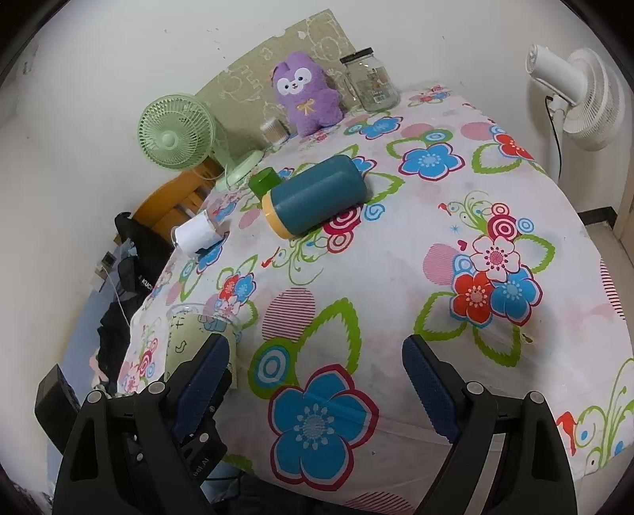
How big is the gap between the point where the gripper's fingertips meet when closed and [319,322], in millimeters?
66

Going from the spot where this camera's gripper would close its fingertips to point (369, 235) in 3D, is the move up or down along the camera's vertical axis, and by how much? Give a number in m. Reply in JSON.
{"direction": "up", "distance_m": 0.071}

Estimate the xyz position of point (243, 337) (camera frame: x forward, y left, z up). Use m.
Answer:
(0.231, 0.072, -0.066)

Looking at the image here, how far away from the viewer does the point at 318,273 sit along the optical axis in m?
0.229

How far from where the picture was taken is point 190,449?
107 mm

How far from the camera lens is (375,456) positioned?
111mm

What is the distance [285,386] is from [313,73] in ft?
1.941

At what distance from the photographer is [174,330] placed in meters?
0.180

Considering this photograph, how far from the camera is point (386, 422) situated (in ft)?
0.401

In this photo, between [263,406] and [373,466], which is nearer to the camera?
[373,466]

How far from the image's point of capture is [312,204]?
9.57 inches

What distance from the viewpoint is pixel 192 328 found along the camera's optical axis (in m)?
0.181

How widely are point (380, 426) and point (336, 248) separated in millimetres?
164

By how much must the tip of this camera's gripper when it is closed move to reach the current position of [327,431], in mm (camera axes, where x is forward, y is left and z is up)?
(6, -7, -69)

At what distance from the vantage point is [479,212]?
170 mm

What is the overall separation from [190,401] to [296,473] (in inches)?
4.34

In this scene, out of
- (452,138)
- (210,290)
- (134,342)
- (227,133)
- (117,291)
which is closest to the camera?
(452,138)

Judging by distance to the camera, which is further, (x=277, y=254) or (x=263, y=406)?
(x=277, y=254)

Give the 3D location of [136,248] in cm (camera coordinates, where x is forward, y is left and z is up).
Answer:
(95.3, 87.3, 11.0)

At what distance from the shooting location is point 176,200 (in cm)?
82.9

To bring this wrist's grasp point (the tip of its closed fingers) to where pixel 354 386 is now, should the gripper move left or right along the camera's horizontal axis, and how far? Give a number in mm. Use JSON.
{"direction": "right", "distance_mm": 25}

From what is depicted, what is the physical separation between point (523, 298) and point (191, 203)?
997 mm

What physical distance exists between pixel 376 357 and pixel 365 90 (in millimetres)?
482

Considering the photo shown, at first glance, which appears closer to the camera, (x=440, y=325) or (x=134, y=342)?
(x=440, y=325)

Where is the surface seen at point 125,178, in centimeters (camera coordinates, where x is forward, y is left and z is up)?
(77.6, 83.6, 41.3)

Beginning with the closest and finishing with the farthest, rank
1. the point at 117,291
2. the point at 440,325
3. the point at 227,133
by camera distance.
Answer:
the point at 440,325 → the point at 227,133 → the point at 117,291

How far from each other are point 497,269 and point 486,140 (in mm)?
195
